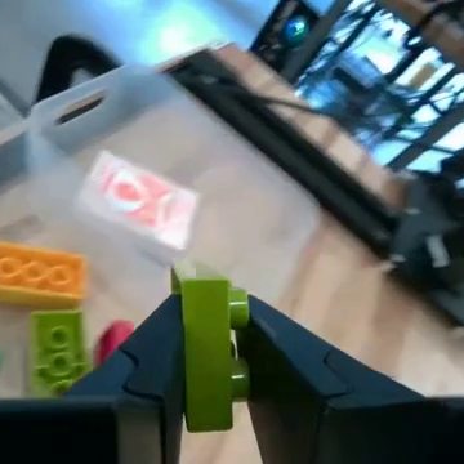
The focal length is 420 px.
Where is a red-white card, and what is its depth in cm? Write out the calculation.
Position in the image: (137, 200)
Opposite edges: (87, 178), (190, 227)
Apparent size = sqrt((190 - 87)**2 + (227 - 178)**2) = 114 px
Real size ~ 9.1 cm
Depth = focal length * real size / apparent size = 420 * 9.1 / 114 = 33.5 cm
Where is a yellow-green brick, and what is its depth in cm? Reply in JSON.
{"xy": [205, 347], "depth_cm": 8.6}
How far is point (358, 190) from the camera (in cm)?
49.9
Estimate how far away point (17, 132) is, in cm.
27.0
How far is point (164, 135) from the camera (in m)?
0.428
